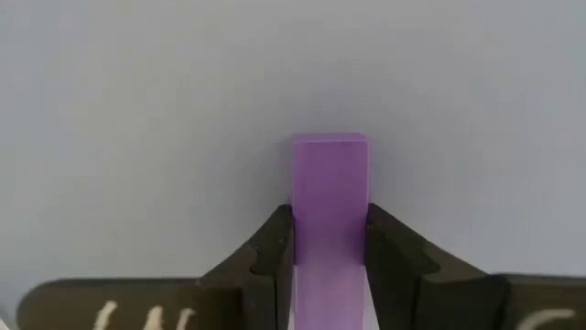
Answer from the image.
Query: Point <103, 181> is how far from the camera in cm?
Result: 10.6 cm.
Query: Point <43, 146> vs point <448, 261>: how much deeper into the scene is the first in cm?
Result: 3.9 cm.
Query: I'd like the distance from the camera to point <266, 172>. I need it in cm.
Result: 10.7 cm.
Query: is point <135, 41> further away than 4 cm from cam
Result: Yes.
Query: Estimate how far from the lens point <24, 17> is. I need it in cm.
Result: 9.4 cm.
